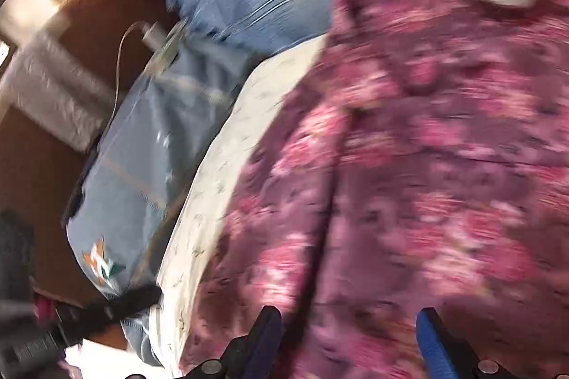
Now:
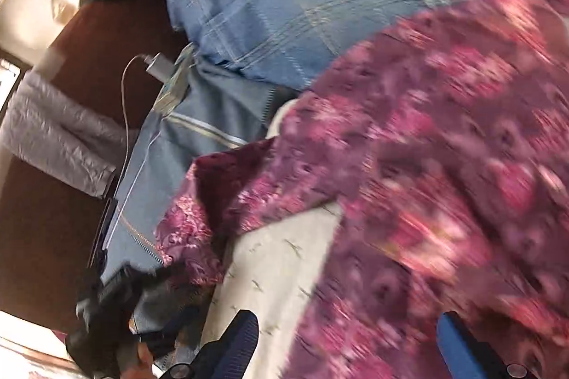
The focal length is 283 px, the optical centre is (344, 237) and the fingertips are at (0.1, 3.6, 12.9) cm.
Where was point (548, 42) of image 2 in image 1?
out of view
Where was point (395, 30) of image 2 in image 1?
out of view
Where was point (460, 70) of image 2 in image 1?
[390, 18]
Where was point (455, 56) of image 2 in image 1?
[386, 9]
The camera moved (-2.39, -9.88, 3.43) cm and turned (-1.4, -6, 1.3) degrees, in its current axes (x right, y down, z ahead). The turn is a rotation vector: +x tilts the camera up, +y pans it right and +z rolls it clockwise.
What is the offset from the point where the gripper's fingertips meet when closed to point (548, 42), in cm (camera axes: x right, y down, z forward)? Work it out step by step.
Match in image 1: out of view, so can't triangulate
Depth by eye ≈ 13.0 cm
Right of the camera ≈ 15.2 cm
Down from the camera ≈ -14.5 cm
Offset = (right, down, depth) - fingertips = (15.2, -14.5, 13.0) - (0.1, 3.6, 12.9) = (15.1, -18.1, 0.1) cm
Is that point where the fingertips would close? no
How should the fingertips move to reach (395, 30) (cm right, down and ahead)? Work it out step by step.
Match in image 1: out of view, so can't triangulate
Depth by eye ≈ 21.8 cm
Right of the camera ≈ 4.9 cm
Down from the camera ≈ -20.2 cm
Offset = (right, down, depth) - fingertips = (4.9, -20.2, 21.8) - (0.1, 3.6, 12.9) = (4.8, -23.8, 8.9) cm
Is that point where the fingertips would close? no
